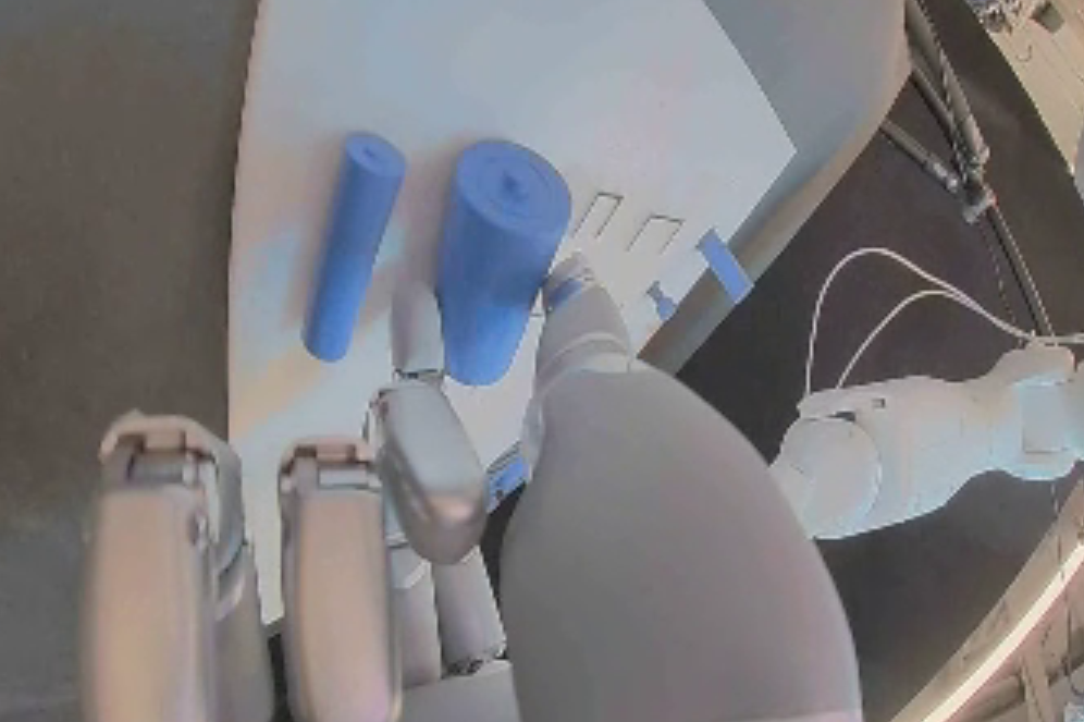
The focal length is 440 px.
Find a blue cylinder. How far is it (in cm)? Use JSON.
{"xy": [367, 174], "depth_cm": 8.4}
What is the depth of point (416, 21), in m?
0.08
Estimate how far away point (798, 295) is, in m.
0.67
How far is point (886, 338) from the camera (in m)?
0.59
